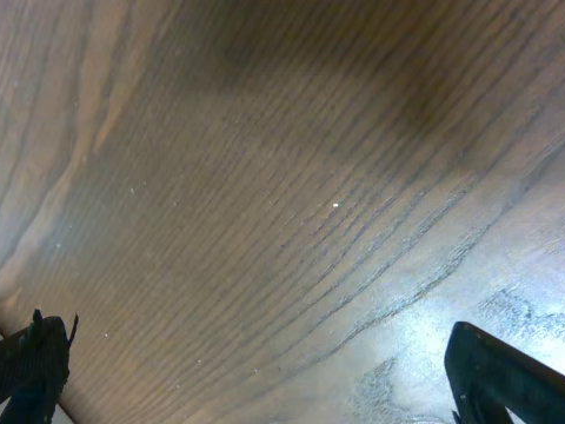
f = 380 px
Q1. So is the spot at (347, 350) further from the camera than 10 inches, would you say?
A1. no

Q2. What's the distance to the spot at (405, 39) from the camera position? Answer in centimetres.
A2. It's about 14 centimetres away.

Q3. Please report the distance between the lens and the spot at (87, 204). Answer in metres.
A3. Depth: 0.22 metres.

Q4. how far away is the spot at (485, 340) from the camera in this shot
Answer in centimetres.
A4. It's about 8 centimetres away.

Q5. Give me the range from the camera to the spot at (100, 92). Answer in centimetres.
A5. Roughly 20 centimetres from the viewpoint.

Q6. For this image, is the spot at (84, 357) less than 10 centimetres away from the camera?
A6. no

